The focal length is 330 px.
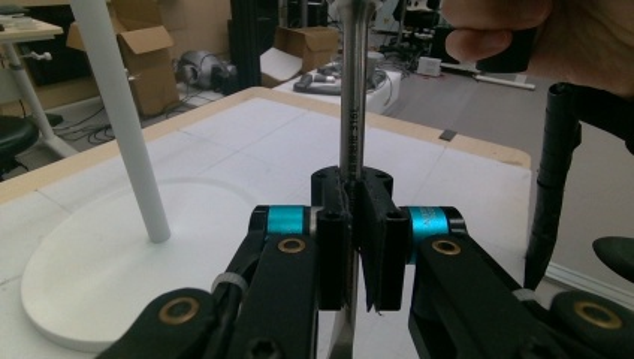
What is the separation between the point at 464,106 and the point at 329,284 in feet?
9.32

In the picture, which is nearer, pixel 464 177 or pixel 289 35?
pixel 464 177

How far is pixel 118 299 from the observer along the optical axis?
0.25m

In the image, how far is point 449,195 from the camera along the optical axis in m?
0.40

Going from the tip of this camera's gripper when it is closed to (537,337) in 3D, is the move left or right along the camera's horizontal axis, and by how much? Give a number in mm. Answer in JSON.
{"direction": "right", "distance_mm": 24}

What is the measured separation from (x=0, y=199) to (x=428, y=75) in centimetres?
346.5

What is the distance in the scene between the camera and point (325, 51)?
2804mm

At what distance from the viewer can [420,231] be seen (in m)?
0.08

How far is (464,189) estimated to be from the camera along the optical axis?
412 millimetres

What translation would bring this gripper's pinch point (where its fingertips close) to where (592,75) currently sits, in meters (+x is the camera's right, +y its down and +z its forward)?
(0.127, -0.059, 0.046)

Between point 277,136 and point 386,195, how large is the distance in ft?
1.46

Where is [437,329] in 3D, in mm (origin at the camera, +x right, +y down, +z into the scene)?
(26, 33, 70)

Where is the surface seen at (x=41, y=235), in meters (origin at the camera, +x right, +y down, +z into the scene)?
(-0.274, 0.056, 0.320)

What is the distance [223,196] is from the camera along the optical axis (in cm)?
36.2

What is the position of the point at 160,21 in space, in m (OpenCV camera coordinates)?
(-1.065, -1.075, 2.193)

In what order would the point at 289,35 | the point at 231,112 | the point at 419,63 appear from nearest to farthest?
the point at 231,112 < the point at 289,35 < the point at 419,63

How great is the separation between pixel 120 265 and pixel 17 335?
0.248 ft

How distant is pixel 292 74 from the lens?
2.51 m

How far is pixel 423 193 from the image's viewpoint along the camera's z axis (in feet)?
1.31

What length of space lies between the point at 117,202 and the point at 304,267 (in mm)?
355

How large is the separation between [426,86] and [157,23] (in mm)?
2270

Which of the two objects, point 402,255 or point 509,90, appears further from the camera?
point 509,90

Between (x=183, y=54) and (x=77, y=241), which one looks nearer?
(x=77, y=241)

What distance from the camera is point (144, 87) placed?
200.2 cm

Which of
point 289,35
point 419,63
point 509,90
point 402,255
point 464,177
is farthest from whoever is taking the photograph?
point 419,63

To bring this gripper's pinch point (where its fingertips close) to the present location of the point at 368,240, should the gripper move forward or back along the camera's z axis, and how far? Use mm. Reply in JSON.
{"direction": "back", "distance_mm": 28}

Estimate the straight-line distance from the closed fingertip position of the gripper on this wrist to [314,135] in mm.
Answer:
421
